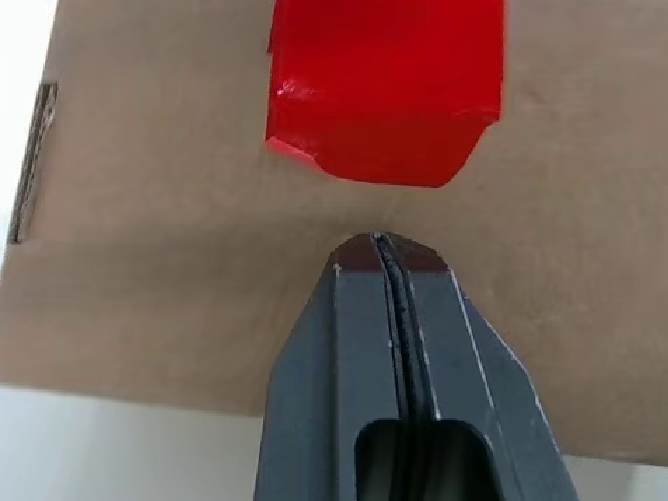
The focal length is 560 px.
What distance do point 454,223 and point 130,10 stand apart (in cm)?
8.3

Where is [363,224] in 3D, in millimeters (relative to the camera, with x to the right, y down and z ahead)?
(5, -5, 103)

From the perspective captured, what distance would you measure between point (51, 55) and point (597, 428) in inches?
5.12

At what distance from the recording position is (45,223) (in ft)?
0.354

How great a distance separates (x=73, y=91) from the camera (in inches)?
4.50

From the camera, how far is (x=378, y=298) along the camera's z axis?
7.0 cm

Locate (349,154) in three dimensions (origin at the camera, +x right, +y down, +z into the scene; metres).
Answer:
(0.003, -0.018, 0.100)

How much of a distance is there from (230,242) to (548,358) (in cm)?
6.0

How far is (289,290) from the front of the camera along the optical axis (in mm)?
101

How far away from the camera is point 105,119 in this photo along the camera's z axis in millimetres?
112

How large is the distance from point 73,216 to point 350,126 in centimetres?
5.8

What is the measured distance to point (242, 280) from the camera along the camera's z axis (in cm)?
10.2

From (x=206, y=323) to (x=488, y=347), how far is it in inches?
2.06

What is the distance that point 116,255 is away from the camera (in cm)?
10.5

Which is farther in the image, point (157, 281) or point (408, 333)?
point (157, 281)

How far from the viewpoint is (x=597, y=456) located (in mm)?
93

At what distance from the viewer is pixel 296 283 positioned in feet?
0.331

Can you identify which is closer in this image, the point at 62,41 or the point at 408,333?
the point at 408,333

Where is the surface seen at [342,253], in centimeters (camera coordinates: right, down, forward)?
(0.1, 0.0, 8.4)

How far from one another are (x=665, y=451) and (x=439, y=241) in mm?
51

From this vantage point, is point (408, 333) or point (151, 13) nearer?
point (408, 333)
